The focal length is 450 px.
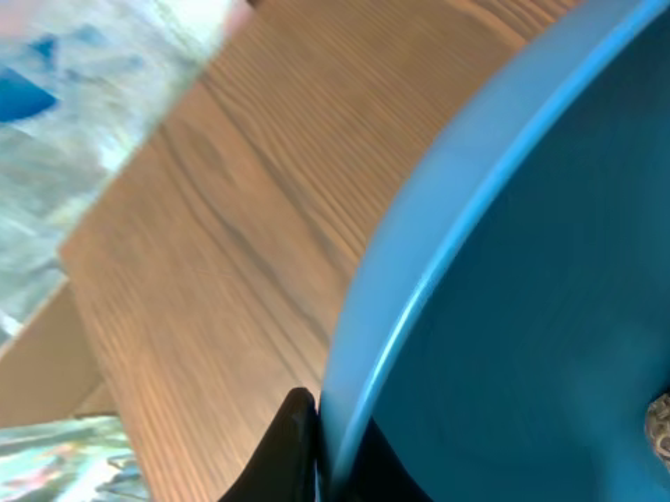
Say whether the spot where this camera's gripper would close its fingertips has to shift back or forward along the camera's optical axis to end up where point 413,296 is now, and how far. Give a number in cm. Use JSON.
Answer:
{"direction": "back", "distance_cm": 3.4}

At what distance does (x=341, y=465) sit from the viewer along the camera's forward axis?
65 millimetres

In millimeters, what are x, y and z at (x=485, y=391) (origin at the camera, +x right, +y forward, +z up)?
(42, 128, -39)

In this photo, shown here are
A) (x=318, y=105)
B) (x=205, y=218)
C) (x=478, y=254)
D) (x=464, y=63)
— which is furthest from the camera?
(x=205, y=218)

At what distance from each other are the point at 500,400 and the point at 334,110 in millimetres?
294

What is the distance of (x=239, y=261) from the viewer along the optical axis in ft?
1.267

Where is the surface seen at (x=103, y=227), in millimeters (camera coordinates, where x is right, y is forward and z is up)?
(-249, 482, 25)

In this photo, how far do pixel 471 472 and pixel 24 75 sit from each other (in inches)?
18.06

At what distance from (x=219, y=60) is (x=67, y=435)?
796 mm

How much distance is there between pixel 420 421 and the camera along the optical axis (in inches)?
4.72

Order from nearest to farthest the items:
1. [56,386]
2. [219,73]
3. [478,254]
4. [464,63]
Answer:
[478,254] → [464,63] → [219,73] → [56,386]

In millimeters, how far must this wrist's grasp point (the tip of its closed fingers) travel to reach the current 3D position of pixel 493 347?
55

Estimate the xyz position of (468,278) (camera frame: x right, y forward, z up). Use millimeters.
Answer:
(33, 112, -7)

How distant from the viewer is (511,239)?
113mm

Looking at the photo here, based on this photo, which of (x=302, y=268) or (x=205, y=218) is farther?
(x=205, y=218)

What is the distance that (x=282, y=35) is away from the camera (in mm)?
420

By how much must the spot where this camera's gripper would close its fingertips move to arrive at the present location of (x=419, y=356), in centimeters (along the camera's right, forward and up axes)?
(2.4, 1.9, 0.8)

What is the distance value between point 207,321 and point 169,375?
6.2cm

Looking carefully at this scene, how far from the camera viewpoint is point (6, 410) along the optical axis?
0.705 metres

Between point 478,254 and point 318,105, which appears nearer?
point 478,254

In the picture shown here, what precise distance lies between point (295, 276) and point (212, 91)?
8.68 inches

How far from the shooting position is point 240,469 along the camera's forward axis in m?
0.343

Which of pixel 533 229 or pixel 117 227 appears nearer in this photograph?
pixel 533 229

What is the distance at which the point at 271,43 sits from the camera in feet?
1.394

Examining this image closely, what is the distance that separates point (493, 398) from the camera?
0.425 feet

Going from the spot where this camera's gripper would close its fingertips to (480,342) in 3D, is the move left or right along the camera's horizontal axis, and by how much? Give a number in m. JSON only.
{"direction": "right", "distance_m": 0.042}

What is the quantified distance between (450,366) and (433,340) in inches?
0.42
